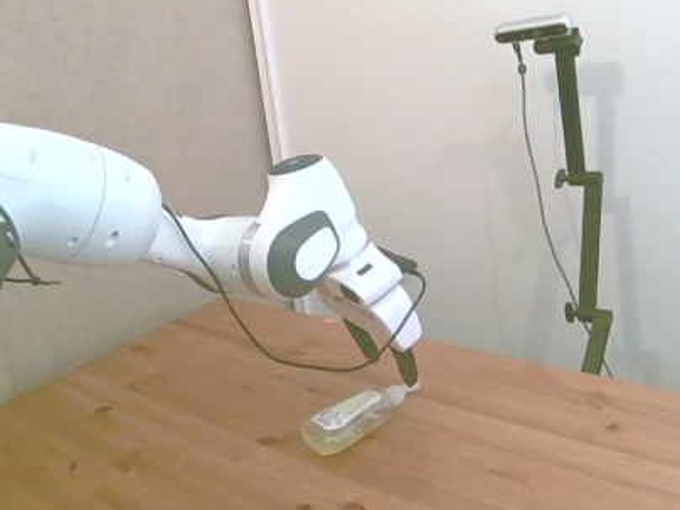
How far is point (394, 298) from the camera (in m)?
0.80
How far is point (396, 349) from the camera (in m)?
0.85
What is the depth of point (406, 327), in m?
0.80
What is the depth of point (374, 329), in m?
0.85
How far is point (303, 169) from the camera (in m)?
0.76
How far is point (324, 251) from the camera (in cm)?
74.6
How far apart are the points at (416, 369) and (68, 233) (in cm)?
51.9
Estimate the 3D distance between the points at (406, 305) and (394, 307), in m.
0.02
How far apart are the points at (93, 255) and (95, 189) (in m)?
0.06
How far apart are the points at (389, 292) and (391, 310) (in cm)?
2.3
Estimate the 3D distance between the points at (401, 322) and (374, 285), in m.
0.06
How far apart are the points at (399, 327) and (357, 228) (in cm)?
13.0
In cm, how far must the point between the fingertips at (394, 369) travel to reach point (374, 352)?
4.2
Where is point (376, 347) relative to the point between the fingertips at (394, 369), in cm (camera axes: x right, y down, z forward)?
-2.4, -2.6, 2.6
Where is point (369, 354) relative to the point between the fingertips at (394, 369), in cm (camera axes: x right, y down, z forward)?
-3.4, -1.7, 2.2
